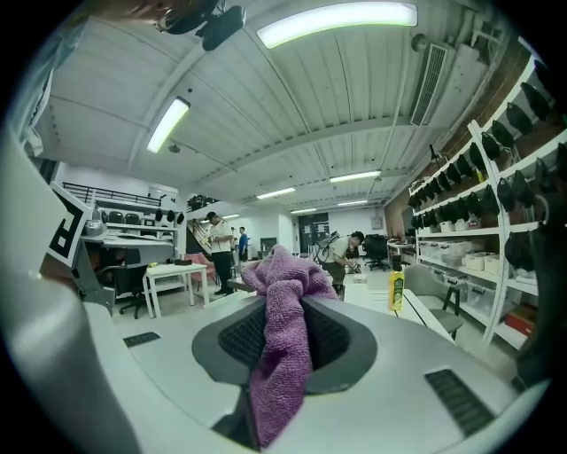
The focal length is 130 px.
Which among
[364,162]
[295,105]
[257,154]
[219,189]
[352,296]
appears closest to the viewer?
[352,296]

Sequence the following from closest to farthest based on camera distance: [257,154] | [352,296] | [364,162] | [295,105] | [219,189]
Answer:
[352,296]
[295,105]
[257,154]
[364,162]
[219,189]

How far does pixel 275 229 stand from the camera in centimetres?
487.0

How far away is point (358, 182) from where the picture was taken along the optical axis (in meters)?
3.998

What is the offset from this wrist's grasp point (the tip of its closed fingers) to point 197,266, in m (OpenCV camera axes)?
(-1.355, 0.504, 1.688)

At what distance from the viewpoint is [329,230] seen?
5.150 m

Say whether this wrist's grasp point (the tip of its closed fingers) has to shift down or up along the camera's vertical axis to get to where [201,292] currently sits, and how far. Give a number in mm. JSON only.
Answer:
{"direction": "down", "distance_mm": 1392}

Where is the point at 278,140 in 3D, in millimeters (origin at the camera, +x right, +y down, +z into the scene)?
(-145, -1710, 2281)

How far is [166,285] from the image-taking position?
231.6cm

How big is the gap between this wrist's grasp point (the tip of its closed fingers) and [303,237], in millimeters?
5309

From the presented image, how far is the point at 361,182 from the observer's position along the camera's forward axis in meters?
3.997

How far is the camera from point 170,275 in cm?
133.6

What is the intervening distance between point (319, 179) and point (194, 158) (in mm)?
3473

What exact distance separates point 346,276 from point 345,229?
203.2 centimetres

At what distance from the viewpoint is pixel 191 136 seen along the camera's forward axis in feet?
5.951

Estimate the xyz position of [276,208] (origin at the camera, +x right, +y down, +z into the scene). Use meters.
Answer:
(-0.344, -0.779, 4.874)

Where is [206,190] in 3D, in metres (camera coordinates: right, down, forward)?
(-2.660, -1.337, 4.018)

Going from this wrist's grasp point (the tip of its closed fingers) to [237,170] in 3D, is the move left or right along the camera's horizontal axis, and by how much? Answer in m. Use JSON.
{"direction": "left", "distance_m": 1.133}

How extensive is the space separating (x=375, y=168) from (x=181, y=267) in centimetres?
488.5

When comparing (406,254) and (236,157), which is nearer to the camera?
(236,157)

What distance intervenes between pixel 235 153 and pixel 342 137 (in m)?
2.222

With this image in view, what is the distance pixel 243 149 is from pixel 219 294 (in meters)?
3.157

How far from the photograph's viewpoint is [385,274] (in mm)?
3173

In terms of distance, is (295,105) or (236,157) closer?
(295,105)

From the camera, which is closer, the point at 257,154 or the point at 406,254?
the point at 257,154

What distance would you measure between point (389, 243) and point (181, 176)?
699.0 cm

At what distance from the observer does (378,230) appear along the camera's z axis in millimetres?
4489
